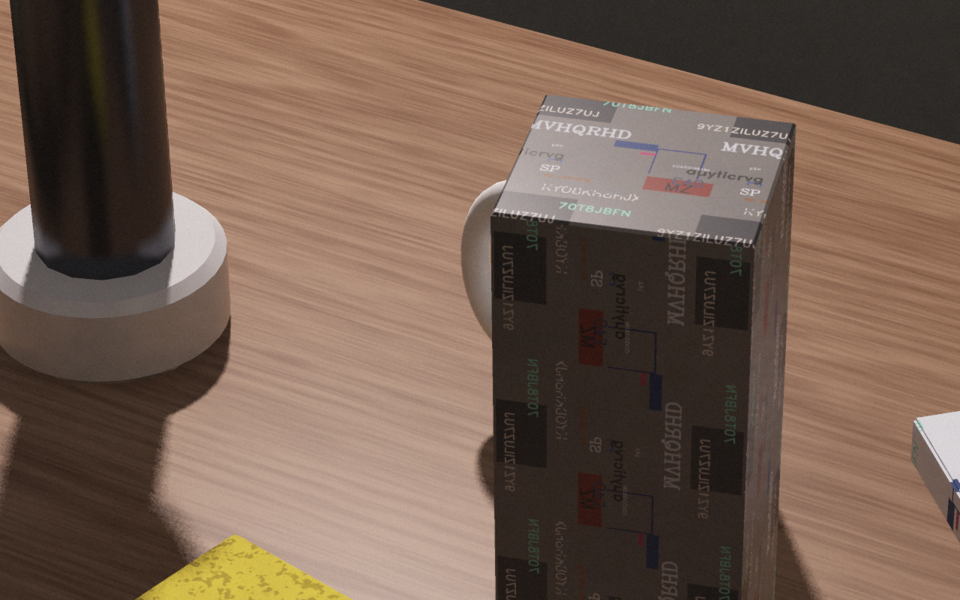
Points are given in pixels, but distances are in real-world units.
What is the distance between pixel x=589, y=576 and pixel x=478, y=207, measured point to point?
Around 21.6 centimeters.
Which one is closer up, pixel x=589, y=576 or pixel x=478, y=207?
Pixel x=589, y=576 is nearer.
Depth estimate for pixel x=679, y=29, please.
Roughly 156.5 centimeters from the viewpoint.
Depth estimate for pixel x=691, y=318, please.
It's about 90.0 centimeters away.
